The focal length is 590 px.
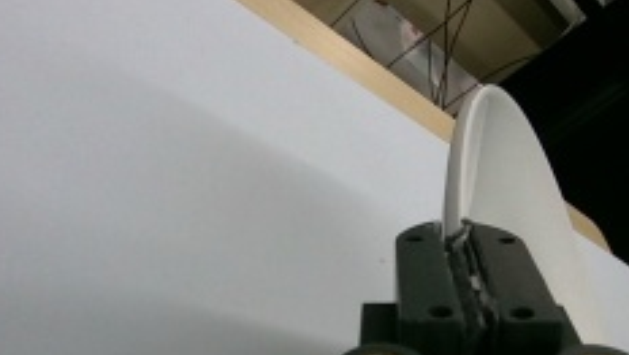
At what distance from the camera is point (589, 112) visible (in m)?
1.304

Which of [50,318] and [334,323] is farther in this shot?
[334,323]

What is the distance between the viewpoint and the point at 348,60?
1.634 ft

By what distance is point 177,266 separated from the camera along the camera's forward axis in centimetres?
22.9

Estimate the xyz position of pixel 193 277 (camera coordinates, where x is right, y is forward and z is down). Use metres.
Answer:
(-0.045, 0.231, 0.039)

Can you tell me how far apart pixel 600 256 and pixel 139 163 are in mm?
584

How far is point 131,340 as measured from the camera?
199mm

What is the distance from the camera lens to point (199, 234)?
0.810 feet

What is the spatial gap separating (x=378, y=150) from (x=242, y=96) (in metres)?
0.113

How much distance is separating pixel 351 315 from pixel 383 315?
19.3 cm

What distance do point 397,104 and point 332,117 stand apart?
0.467 feet

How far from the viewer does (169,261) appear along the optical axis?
228 mm

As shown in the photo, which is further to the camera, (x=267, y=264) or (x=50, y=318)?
(x=267, y=264)

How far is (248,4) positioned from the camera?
1.480ft

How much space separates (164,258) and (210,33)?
16.0cm

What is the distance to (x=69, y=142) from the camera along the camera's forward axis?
0.233 m

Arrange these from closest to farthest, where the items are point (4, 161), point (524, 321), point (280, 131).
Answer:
point (524, 321) → point (4, 161) → point (280, 131)

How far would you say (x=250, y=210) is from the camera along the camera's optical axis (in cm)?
27.8

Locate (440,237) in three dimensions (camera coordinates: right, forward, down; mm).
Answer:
(28, 128, 13)

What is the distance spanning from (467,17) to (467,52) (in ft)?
0.384

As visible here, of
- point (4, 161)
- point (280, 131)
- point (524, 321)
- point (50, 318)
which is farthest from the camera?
point (280, 131)

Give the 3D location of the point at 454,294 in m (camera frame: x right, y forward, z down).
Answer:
(0.021, 0.087, 0.018)

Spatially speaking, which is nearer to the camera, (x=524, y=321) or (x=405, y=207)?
(x=524, y=321)
